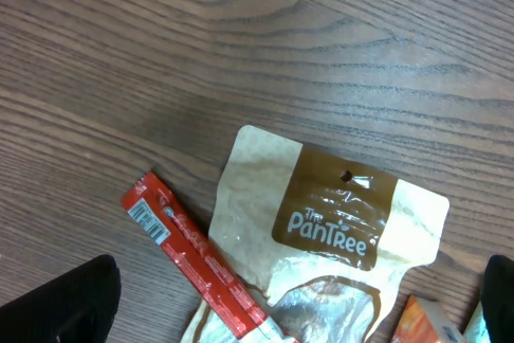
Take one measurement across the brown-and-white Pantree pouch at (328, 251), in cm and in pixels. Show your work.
Real span ≈ 13.8 cm
Edge pixels: (213, 212), (402, 277)
Span in pixels = √((402 - 213)² + (277 - 212)²) = 200 px
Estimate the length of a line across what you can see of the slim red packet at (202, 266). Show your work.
Real span ≈ 2.7 cm
Edge pixels: (188, 279), (218, 253)
Span in pixels = √((218 - 188)² + (279 - 253)²) = 40 px
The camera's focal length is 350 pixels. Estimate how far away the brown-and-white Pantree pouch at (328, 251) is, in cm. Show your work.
Depth = focal length · real span / span in pixels = 350 · 13.8 / 200 = 24.1 cm
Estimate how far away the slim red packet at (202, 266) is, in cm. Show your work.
Depth = focal length · real span / span in pixels = 350 · 2.7 / 40 = 23.6 cm
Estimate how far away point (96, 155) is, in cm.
23.4
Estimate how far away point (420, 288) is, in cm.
25.4
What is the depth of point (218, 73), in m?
0.226
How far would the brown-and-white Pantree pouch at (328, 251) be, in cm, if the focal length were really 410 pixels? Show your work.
Depth = focal length · real span / span in pixels = 410 · 13.8 / 200 = 28.3 cm
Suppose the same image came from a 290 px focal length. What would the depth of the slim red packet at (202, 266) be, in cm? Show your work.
Depth = focal length · real span / span in pixels = 290 · 2.7 / 40 = 19.6 cm
